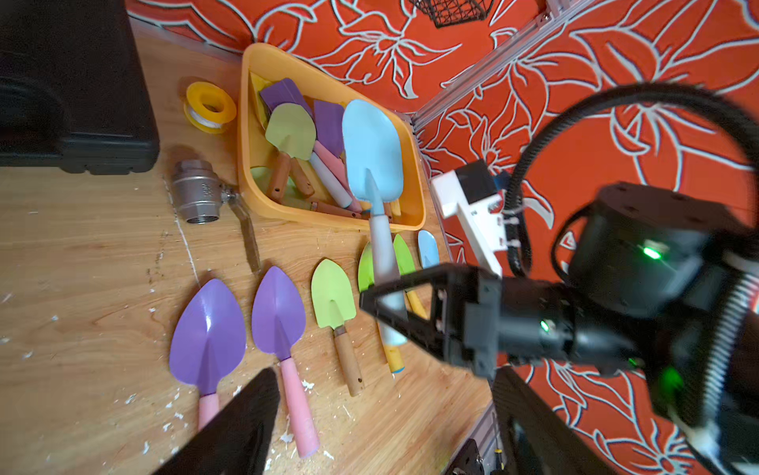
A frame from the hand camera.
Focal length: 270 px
Suppose wrapping paper unrolled sideways across the frame reached the light blue shovel first and the metal valve second. Which edge, left or right, did it start at?
Answer: right
In a re-render with exponential distance fog, which would show weaker contrast, the yellow tape roll or the light blue shovel?
Answer: the yellow tape roll
Someone told to hand over the right one of the metal valve and the light blue shovel, as seen in this photo, gives the metal valve. Was that wrong?
Answer: yes
With the gripper at the image centre, which of its sides is more likely to bump the black tool case near (73,82), left or right?
Answer: left
Suppose a grasp at the current spot misses the yellow tape roll. Seen from the camera, which side of the yellow tape roll did the empty grasp land on, right or left?
Answer: right
